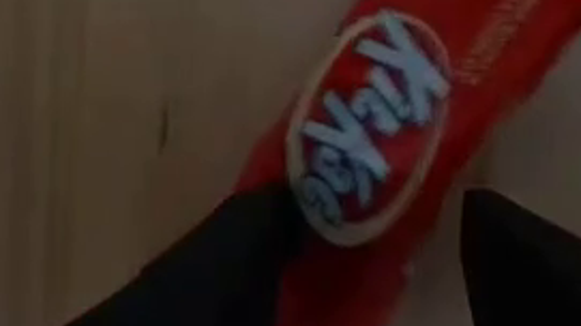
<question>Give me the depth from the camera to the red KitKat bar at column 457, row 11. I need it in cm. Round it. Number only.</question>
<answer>9</answer>
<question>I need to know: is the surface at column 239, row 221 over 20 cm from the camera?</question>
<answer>no</answer>
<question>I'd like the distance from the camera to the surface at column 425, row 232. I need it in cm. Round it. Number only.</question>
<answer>10</answer>
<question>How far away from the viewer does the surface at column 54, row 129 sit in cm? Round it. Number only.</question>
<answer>11</answer>
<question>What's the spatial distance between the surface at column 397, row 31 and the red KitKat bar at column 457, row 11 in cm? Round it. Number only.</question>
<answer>1</answer>
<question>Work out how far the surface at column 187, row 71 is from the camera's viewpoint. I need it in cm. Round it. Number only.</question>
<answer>11</answer>
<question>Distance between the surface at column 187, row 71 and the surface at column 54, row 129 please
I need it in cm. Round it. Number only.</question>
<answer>2</answer>
